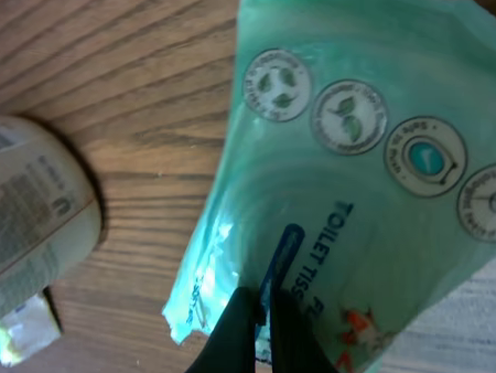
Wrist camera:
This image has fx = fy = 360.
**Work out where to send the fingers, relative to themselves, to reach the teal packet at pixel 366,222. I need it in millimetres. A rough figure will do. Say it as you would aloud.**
right: twenty millimetres, up: thirty-one millimetres, back: seven millimetres

